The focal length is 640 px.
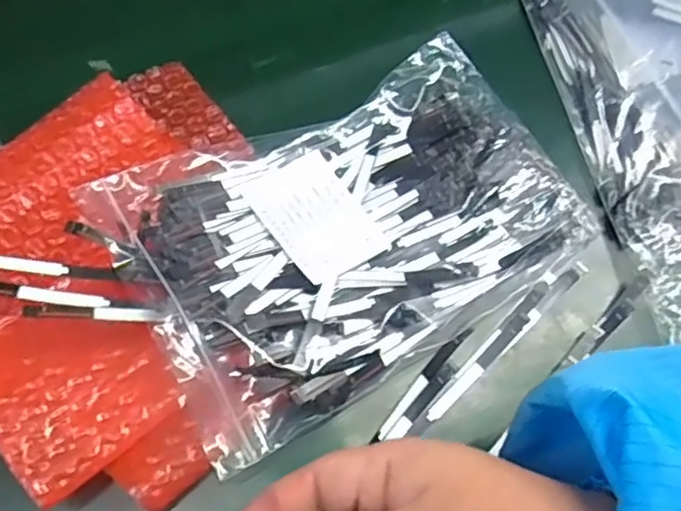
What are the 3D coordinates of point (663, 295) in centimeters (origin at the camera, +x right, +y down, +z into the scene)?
(16.9, 2.1, 33.7)

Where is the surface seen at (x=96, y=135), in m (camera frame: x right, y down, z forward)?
(-0.120, -0.059, 0.317)

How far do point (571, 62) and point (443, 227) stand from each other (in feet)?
0.482

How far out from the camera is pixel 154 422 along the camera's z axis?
283 millimetres

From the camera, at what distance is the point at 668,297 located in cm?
33.7

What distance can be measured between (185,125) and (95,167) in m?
0.061

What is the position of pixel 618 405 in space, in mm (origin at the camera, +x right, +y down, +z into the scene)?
(82, 44, 191)

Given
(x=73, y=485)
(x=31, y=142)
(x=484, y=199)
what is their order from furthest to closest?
1. (x=484, y=199)
2. (x=31, y=142)
3. (x=73, y=485)

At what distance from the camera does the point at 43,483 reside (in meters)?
0.262

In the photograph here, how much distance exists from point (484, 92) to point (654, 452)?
24.9 centimetres

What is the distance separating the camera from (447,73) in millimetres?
383

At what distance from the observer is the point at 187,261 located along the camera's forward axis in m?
0.304

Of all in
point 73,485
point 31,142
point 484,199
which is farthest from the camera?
point 484,199

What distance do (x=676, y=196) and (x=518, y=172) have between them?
0.291ft

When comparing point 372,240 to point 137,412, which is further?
point 372,240

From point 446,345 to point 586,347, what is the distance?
0.073 m

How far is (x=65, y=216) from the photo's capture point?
12.34 inches

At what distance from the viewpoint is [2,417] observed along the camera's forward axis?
0.270 meters

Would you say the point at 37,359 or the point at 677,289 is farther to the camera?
the point at 677,289

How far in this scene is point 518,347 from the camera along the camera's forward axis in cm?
33.1

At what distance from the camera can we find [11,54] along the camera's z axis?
1.361 m

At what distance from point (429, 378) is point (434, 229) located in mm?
80

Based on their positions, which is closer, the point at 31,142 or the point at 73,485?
the point at 73,485
